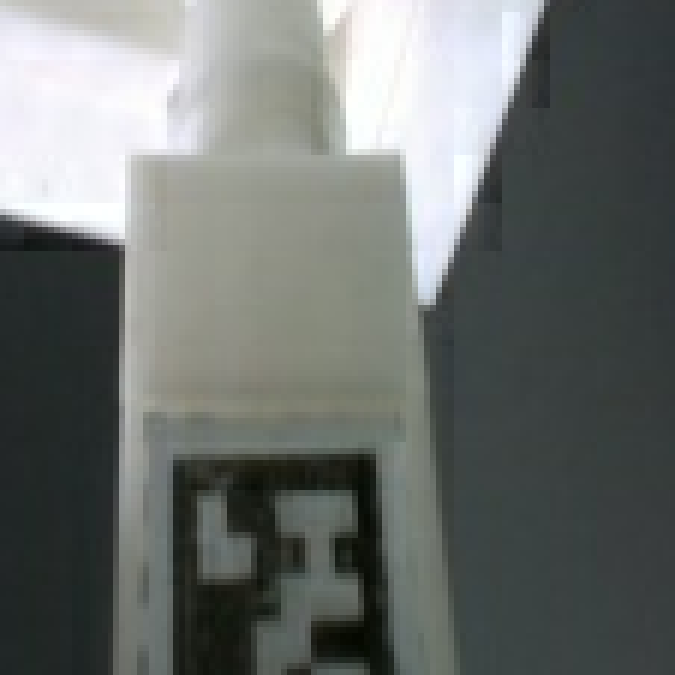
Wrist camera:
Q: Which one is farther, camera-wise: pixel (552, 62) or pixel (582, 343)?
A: Pixel (582, 343).
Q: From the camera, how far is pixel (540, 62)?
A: About 204 millimeters.
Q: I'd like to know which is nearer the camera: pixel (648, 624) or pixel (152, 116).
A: Pixel (152, 116).
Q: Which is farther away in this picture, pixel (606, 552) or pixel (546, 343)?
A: Pixel (606, 552).
